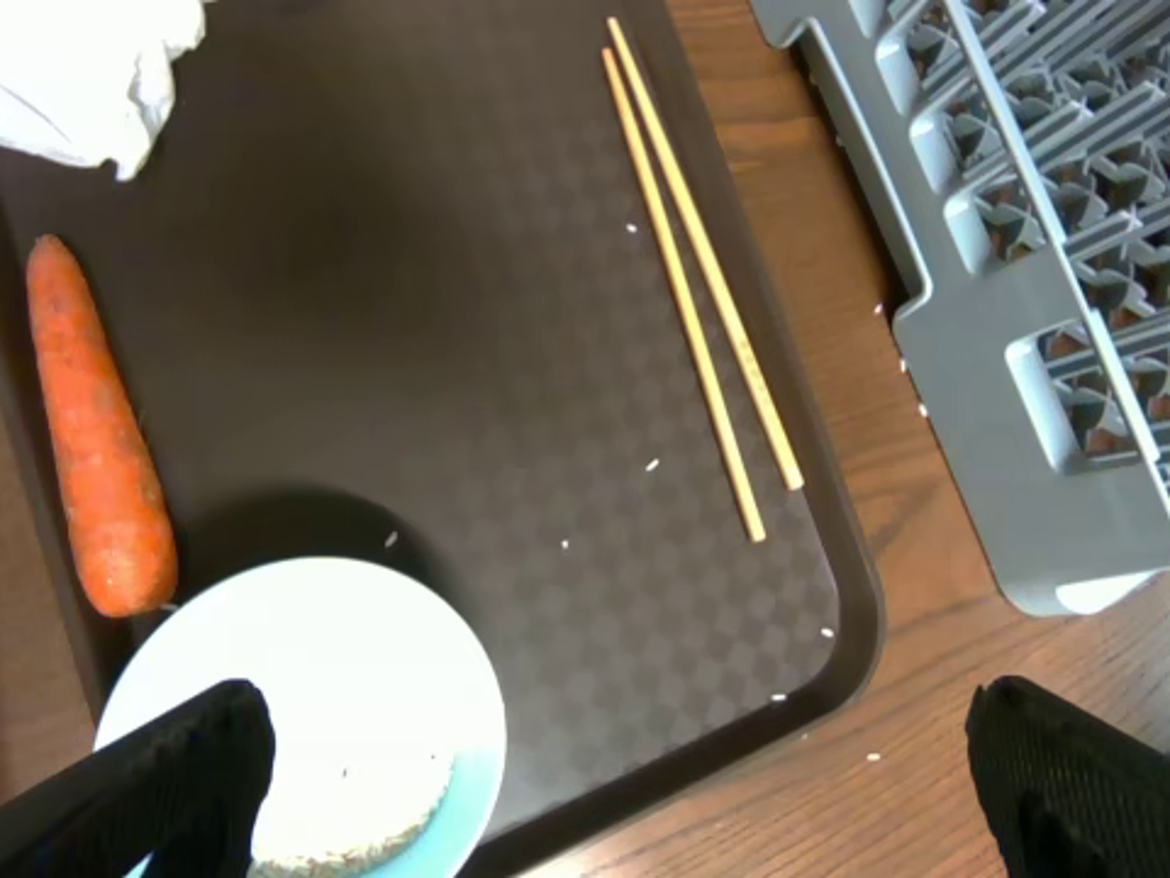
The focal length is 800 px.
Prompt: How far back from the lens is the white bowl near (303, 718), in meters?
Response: about 0.273 meters

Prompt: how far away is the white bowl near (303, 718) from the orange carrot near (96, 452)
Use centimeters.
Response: about 11.3 centimeters

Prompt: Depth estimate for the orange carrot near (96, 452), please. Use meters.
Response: about 0.259 meters

